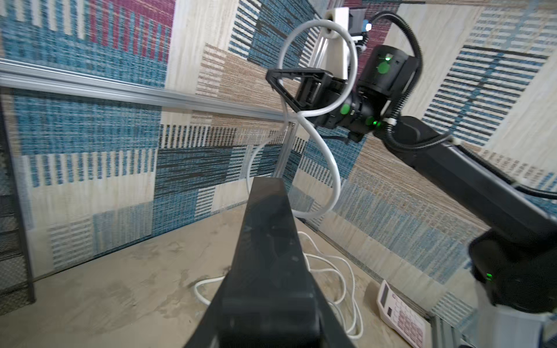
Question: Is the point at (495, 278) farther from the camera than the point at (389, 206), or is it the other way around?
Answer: My answer is the point at (389, 206).

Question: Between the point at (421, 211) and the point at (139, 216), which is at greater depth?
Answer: The more distant is the point at (421, 211).

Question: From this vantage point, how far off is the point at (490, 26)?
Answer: I'd say 493 mm.

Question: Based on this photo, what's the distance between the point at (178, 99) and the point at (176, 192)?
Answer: Close to 255 mm.

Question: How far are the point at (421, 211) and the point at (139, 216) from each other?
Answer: 839 mm or so.

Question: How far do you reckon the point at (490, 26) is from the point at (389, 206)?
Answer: ~518 mm

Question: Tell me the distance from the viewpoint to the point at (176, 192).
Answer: 563 mm, roughly.

